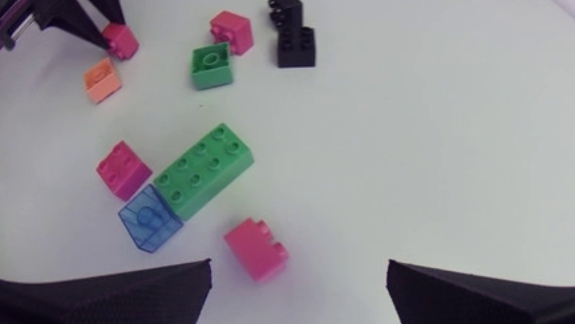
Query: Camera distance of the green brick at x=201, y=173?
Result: Somewhere near 7.3 in.
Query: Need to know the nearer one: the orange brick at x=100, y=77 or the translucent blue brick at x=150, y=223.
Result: The nearer one is the translucent blue brick.
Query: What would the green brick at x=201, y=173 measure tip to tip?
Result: 2.4 in or so.
